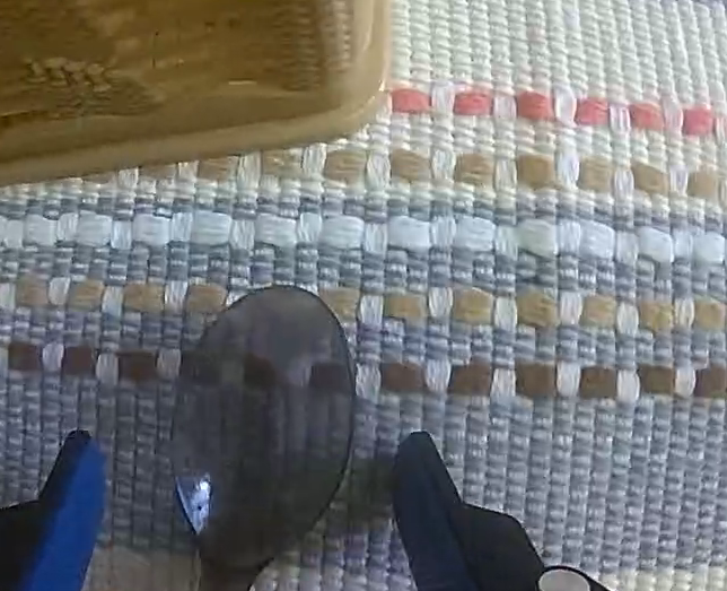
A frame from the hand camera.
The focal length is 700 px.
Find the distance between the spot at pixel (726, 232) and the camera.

0.137 meters.

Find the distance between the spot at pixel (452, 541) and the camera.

0.095 meters.

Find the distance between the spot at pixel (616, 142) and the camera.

0.140 meters.

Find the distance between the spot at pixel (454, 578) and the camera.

0.092 meters.

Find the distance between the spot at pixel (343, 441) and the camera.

0.132 meters.

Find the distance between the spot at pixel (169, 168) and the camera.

0.140 meters.

